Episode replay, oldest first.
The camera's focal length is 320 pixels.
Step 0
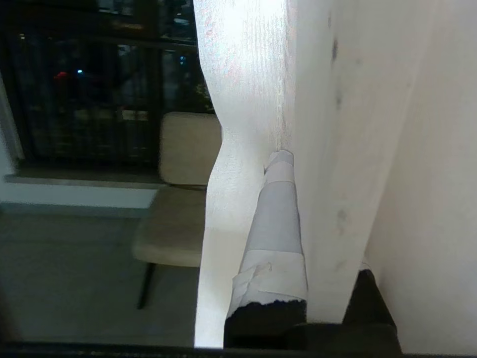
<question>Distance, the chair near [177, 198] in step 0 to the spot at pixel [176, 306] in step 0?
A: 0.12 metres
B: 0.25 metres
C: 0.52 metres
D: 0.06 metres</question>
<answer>C</answer>
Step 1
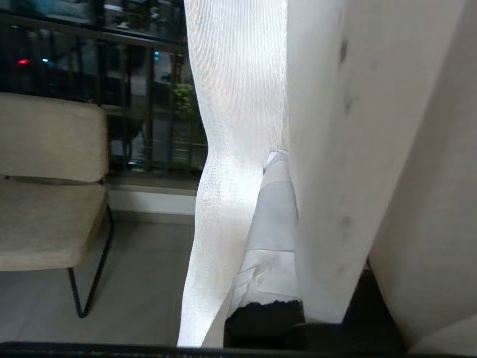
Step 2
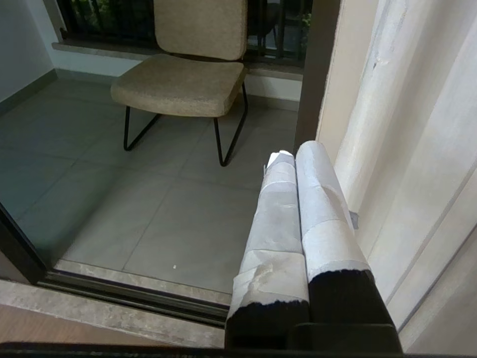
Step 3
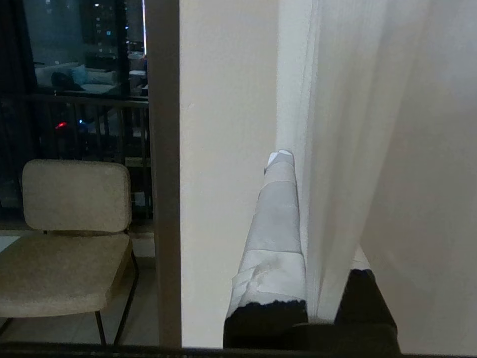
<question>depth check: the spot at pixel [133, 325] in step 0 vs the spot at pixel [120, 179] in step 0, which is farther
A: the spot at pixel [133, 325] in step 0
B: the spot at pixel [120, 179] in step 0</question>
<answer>B</answer>
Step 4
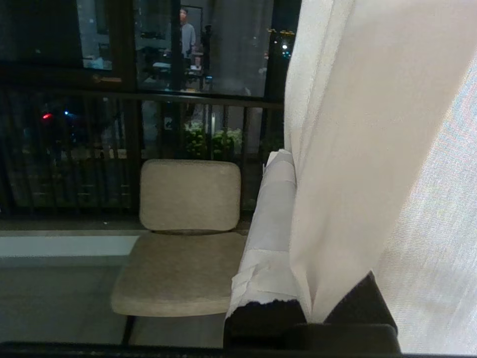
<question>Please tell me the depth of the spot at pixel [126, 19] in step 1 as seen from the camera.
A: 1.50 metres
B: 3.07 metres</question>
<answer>A</answer>
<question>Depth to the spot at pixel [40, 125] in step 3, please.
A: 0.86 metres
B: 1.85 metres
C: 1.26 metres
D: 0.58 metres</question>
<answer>B</answer>
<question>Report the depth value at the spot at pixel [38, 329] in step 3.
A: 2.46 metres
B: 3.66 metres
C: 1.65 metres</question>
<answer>C</answer>
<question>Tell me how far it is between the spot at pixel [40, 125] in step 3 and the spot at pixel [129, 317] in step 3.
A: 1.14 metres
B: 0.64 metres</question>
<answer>A</answer>
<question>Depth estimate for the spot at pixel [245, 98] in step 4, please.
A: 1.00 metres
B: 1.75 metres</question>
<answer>B</answer>
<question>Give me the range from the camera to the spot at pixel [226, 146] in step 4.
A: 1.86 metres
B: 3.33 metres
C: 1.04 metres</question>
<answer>A</answer>
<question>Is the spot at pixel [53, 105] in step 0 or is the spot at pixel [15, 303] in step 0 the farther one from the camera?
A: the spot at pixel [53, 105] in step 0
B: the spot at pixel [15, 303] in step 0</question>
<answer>A</answer>
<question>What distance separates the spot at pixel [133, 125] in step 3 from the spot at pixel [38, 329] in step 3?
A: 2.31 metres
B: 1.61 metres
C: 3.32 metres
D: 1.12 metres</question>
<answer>D</answer>
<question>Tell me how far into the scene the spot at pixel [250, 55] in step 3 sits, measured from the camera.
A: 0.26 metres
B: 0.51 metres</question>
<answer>A</answer>
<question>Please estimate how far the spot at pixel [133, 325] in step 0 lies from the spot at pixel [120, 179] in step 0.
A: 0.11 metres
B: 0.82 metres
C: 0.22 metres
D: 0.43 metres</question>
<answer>B</answer>
